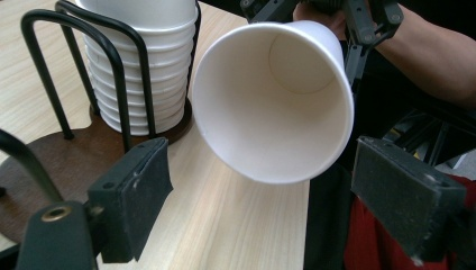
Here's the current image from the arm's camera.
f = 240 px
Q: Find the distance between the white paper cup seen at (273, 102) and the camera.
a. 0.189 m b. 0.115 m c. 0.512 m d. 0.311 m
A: a
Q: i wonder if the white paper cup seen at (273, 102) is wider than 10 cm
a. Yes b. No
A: b
